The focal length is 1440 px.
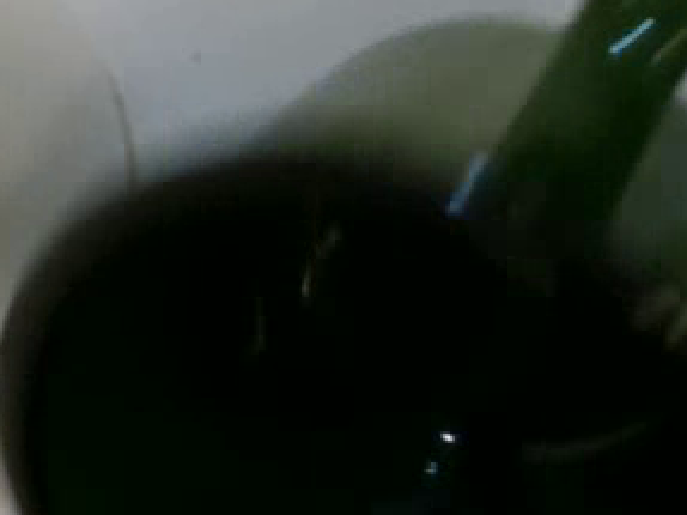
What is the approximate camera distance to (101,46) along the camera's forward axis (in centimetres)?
27.5

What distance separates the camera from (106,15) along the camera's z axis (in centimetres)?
27.6

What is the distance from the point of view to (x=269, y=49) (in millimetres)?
263

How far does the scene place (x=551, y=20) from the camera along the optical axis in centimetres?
24.4

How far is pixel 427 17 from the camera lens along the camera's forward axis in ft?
0.830
